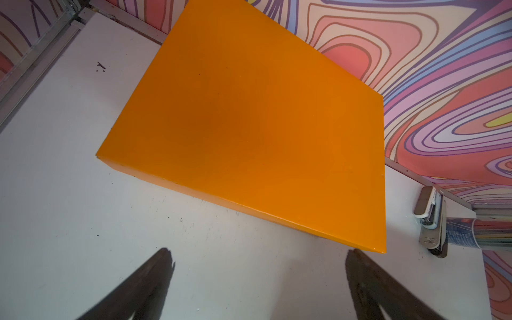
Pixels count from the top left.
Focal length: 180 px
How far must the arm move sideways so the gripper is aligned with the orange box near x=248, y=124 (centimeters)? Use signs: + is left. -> 0.9
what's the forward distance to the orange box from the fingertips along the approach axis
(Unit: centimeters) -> 13.8
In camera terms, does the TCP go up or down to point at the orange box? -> up
